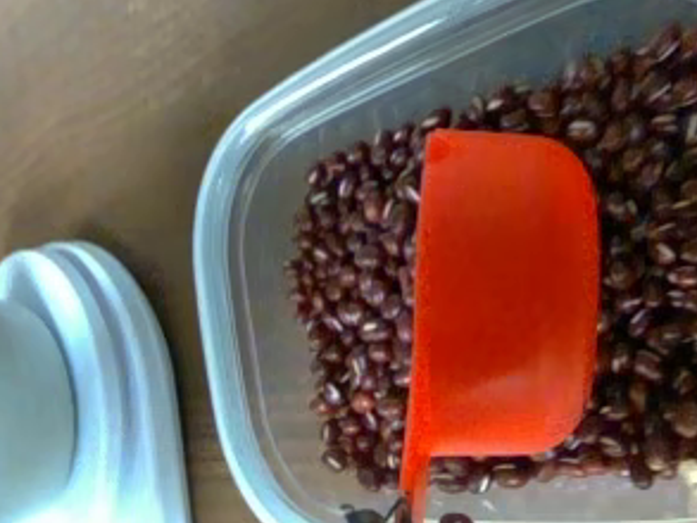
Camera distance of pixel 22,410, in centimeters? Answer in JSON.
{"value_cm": 32.2}
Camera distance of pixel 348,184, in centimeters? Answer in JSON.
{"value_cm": 21.1}
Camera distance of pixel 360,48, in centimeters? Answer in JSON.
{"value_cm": 17.6}
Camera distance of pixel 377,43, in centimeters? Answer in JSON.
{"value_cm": 17.2}
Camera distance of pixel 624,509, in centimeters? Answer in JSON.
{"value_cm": 14.6}
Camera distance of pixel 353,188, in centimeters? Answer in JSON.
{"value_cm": 21.0}
